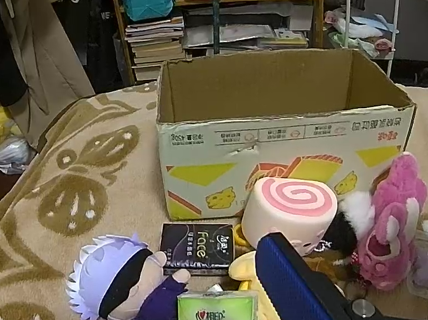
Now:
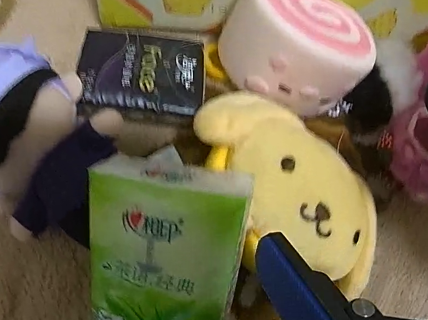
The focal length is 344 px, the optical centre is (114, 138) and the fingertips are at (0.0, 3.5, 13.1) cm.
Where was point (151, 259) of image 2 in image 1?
out of view
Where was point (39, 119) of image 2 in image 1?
[145, 276]
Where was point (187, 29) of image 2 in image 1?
[222, 216]
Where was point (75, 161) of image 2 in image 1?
[166, 296]
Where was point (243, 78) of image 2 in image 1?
[256, 242]
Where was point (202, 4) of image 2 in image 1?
[229, 201]
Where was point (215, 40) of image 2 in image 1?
[239, 221]
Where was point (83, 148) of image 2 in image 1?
[170, 290]
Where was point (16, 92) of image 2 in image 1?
[132, 262]
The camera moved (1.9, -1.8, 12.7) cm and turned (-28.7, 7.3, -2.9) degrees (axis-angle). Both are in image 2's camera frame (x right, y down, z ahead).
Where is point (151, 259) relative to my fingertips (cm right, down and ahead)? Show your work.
In image 1: out of view, so can't triangulate
Depth: about 10.3 cm
Right of the camera: about 1.1 cm
Down from the camera: about 3.8 cm
Offset = (right, down, depth) - fingertips = (1.1, 3.8, 10.3) - (0.0, 3.5, 13.1) = (1.1, 0.3, -2.8) cm
Between the fingers? maybe
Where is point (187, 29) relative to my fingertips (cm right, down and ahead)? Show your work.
In image 1: (222, 216)
Lens distortion: too large to triangulate
Depth: about 19.7 cm
Right of the camera: about 4.4 cm
Down from the camera: about -6.6 cm
Offset = (right, down, depth) - fingertips = (4.4, -6.6, 19.7) - (0.0, 3.5, 13.1) = (4.4, -10.1, 6.6) cm
Between the fingers? no
